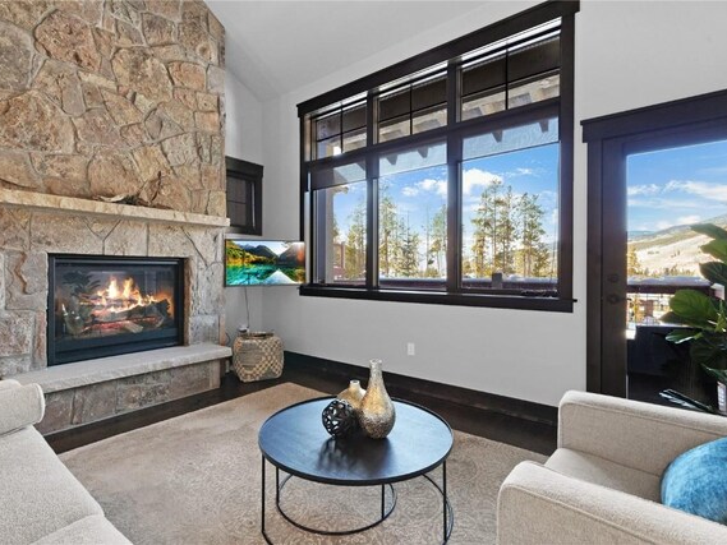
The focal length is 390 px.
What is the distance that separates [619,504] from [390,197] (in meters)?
3.40

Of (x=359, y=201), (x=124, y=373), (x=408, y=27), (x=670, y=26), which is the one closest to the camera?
(x=670, y=26)

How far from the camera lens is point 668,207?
2.56 meters

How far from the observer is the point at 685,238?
253 centimetres

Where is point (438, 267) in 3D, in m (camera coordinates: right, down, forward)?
(0.69, -0.05, 3.65)

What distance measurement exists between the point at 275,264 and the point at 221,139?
1365 mm

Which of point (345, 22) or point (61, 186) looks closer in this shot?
point (61, 186)

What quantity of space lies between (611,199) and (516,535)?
7.98 ft

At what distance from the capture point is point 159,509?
1767mm

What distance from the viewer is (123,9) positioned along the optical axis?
323 centimetres

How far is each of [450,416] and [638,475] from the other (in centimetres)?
171

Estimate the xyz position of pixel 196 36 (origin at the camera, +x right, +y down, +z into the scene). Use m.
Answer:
(-1.61, -2.27, 3.68)

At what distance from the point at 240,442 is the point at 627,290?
2706 millimetres

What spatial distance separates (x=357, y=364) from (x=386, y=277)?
940mm

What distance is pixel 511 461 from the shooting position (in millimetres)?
2286

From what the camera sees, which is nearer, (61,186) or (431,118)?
(61,186)

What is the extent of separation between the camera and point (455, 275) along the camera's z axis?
3.43 m

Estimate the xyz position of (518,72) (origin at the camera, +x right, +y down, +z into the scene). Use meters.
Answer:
(1.21, -1.58, 3.14)

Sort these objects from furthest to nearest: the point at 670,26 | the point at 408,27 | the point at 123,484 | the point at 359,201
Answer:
the point at 359,201 → the point at 408,27 → the point at 670,26 → the point at 123,484

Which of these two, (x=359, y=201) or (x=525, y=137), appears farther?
(x=359, y=201)

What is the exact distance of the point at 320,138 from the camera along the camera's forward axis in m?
4.53

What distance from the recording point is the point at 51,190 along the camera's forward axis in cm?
280

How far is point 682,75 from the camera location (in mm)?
2428
